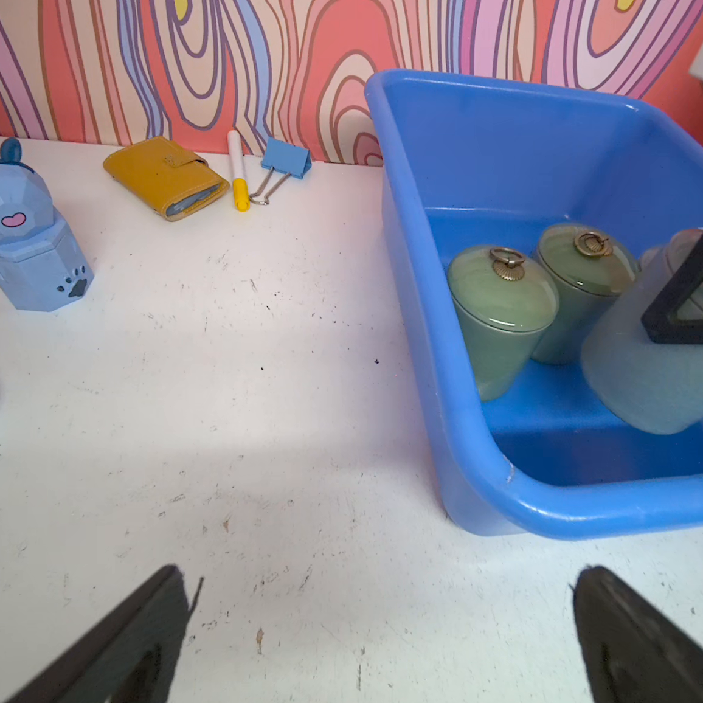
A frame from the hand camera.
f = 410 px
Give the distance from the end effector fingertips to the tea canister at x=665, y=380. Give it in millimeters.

209

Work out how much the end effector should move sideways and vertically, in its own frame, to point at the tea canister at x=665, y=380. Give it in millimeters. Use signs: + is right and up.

159, -24

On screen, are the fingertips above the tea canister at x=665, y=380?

no

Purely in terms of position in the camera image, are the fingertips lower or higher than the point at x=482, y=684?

higher

